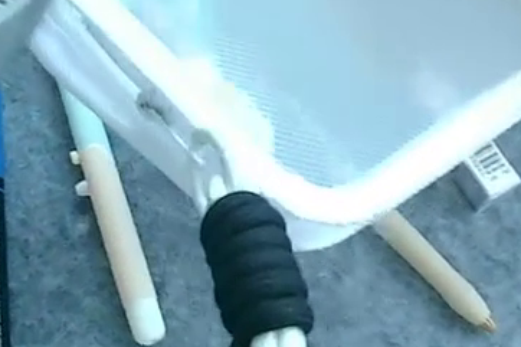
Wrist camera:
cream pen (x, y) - (117, 231)
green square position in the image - not in view
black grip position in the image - (255, 271)
